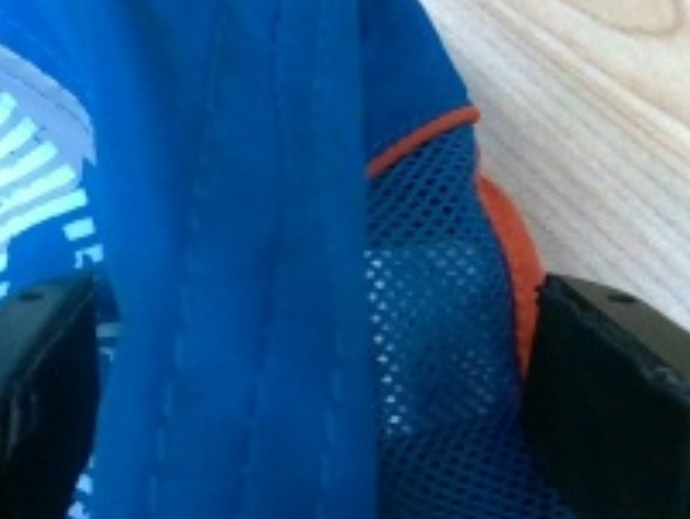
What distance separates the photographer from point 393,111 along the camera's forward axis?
10.9cm

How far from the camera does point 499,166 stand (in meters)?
0.16

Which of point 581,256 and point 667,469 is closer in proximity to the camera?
point 667,469

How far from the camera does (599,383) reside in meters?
0.09

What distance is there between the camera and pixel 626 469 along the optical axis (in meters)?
0.08

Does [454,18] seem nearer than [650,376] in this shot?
No

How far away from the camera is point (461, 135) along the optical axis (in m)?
0.10

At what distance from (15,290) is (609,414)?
0.231ft

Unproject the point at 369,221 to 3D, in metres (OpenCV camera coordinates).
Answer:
(0.003, -0.005, 0.105)

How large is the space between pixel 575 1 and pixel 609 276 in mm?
57

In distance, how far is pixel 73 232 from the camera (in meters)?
0.09

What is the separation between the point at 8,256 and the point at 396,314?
52 mm

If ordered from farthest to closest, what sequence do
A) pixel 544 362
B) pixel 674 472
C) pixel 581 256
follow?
pixel 581 256
pixel 544 362
pixel 674 472

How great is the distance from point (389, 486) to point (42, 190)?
58 mm

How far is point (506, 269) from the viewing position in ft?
0.32

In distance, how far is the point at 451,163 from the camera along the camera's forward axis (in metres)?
0.10

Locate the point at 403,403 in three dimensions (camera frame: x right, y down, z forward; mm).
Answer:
(8, 20, 103)

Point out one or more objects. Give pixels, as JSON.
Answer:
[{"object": "cap", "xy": [235, 104]}]
